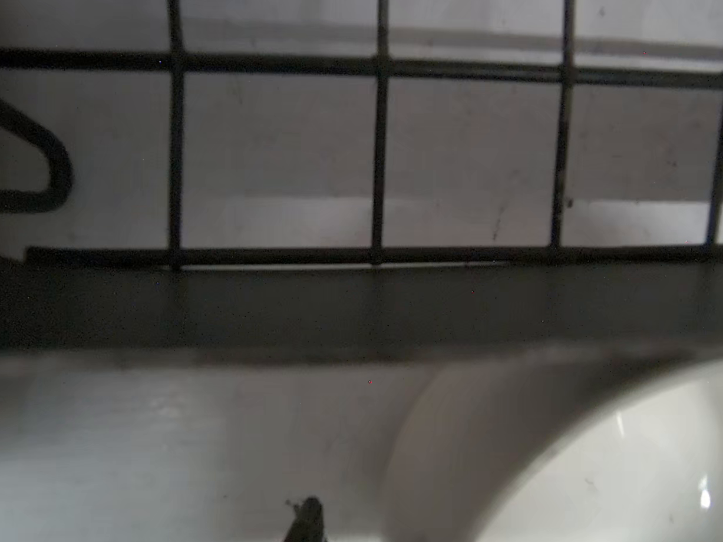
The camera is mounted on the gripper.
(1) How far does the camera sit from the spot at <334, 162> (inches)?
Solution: 3.8 in.
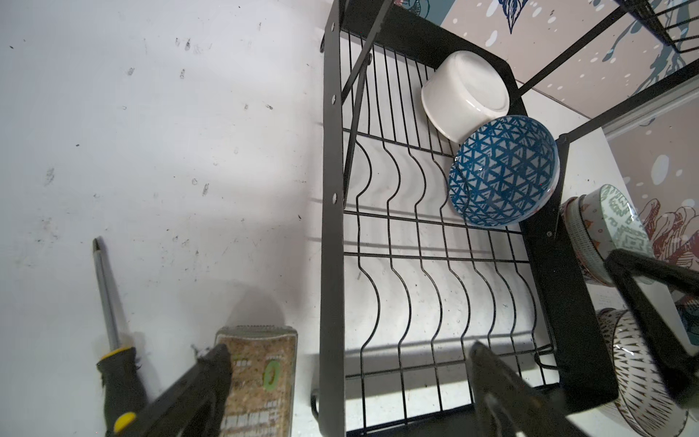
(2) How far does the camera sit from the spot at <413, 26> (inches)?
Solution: 12.8 in.
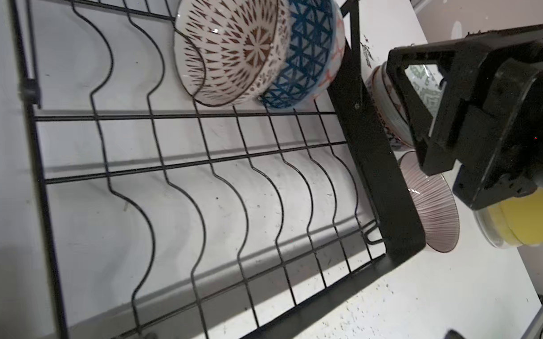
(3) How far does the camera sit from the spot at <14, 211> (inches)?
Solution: 7.5 in.
